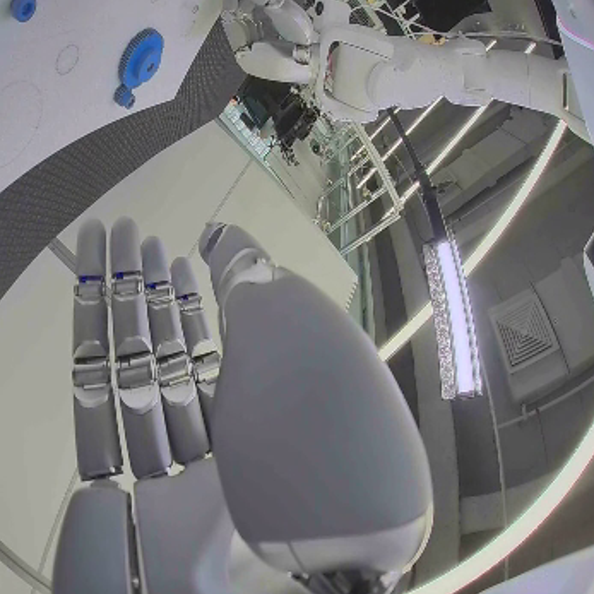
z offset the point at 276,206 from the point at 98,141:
114.9 centimeters
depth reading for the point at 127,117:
21.6 centimeters
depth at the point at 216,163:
118.2 centimeters
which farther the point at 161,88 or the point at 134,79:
The point at 161,88
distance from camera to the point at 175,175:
107.5 centimeters
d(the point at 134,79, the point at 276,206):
121.2 centimeters
